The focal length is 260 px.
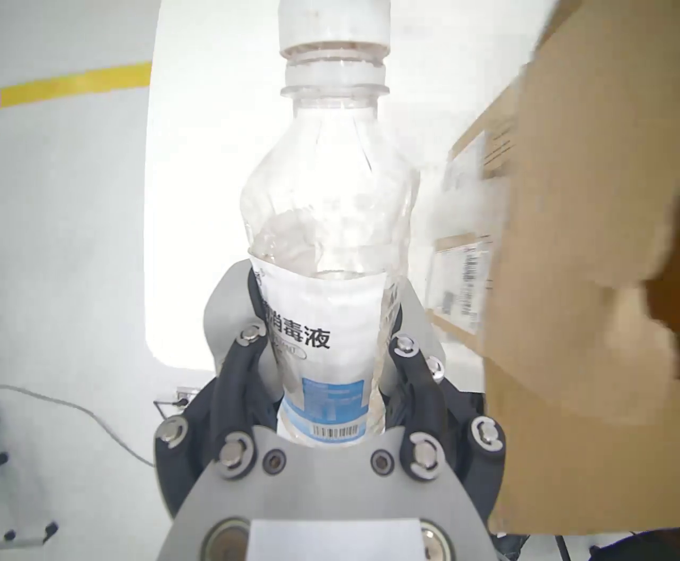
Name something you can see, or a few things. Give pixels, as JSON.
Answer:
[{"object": "clear plastic bottle", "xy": [330, 212]}, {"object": "white barcode stickers", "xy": [458, 277]}]

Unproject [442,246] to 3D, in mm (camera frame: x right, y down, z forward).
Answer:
(143, -47, 323)

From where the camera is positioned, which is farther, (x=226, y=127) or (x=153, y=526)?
(x=153, y=526)

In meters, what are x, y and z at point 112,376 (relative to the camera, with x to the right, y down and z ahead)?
(-0.942, 0.402, 1.039)

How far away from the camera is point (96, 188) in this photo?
3.212ft

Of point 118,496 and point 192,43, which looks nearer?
point 192,43

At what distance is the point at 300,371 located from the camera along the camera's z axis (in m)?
0.099

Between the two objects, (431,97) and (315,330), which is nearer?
(315,330)

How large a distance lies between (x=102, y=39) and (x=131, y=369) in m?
1.396

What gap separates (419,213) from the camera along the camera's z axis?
13.71 inches

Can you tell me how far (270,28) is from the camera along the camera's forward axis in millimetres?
332

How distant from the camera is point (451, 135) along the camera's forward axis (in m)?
0.336

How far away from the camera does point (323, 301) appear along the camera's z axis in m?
0.080

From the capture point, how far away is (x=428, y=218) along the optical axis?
0.348m

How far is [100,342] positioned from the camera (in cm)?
103.1

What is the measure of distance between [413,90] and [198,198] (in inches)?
13.18

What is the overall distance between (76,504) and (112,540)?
25.5 centimetres

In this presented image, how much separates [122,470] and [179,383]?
0.546m
